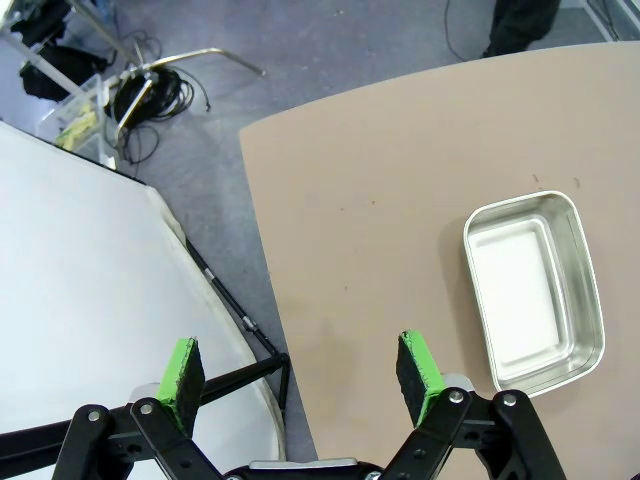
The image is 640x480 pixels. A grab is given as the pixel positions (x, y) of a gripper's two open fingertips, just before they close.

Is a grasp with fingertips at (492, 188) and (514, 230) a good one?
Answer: Yes

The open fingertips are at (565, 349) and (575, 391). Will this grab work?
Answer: Yes

